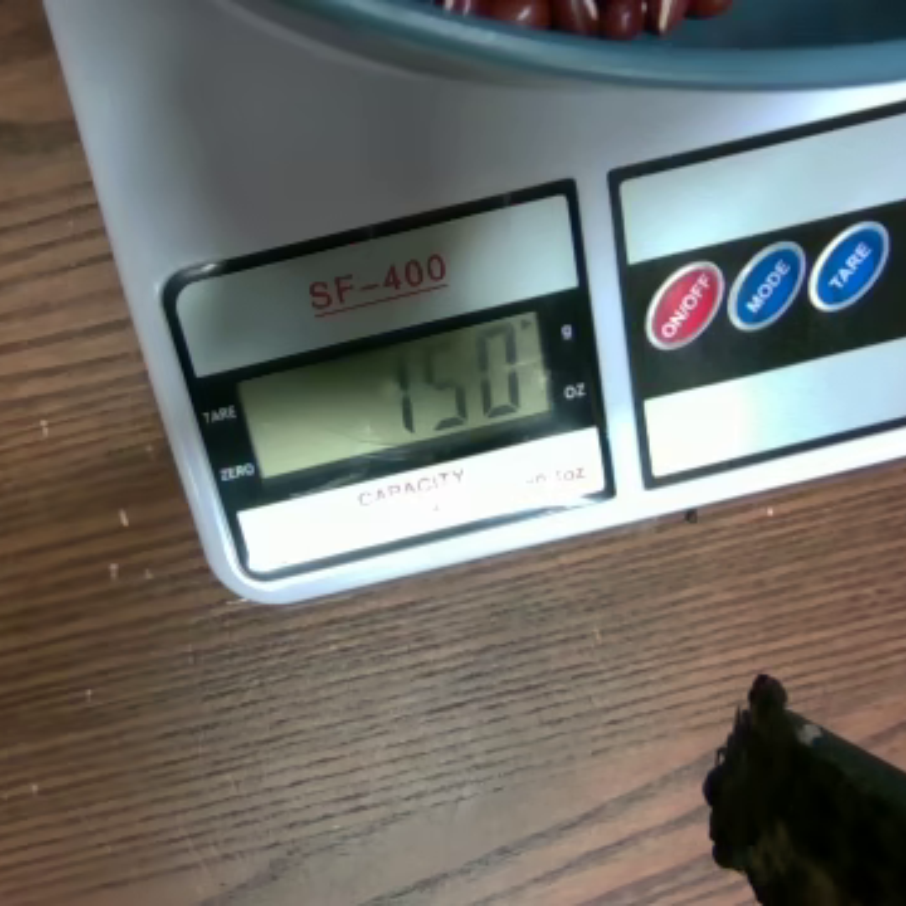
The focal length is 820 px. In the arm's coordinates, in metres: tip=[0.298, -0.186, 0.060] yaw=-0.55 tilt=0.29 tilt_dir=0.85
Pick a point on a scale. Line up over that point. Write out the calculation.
Scale: at (542, 313)
Where the gripper would land: (332, 591)
Offset right in the picture ≈ 0.035 m
Offset up in the picture ≈ 0.051 m
Picture right, in the arm's axes = (cos(yaw), sin(yaw)) = (cos(-0.55), sin(-0.55)) = (0.853, -0.523)
Picture up, in the arm's axes = (-sin(yaw), cos(yaw)) = (0.523, 0.853)
Move = offset right × picture right + offset up × picture up = 0.035 × (0.853, -0.523) + 0.051 × (0.523, 0.853) = (0.057, 0.025) m
Target = tip + move = (0.298, -0.186) + (0.057, 0.025) = (0.355, -0.161) m
Length of the move = √(0.057² + 0.025²) = 0.062 m
Lined up before moving (within 0.02 m)? 0.062 ≥ 0.02, so no
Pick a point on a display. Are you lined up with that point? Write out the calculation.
Display: at (441, 386)
Where the gripper would land: (332, 591)
Offset right in the picture ≈ 0.019 m
Offset up in the picture ≈ 0.038 m
Picture right, in the arm's axes = (cos(yaw), sin(yaw)) = (cos(-0.55), sin(-0.55)) = (0.853, -0.523)
Picture up, in the arm's axes = (-sin(yaw), cos(yaw)) = (0.523, 0.853)
Move = offset right × picture right + offset up × picture up = 0.019 × (0.853, -0.523) + 0.038 × (0.523, 0.853) = (0.036, 0.022) m
Target = tip + move = (0.298, -0.186) + (0.036, 0.022) = (0.334, -0.164) m
Length of the move = √(0.036² + 0.022²) = 0.042 m
Lined up (within 0.02 m)? 0.042 ≥ 0.02, so no
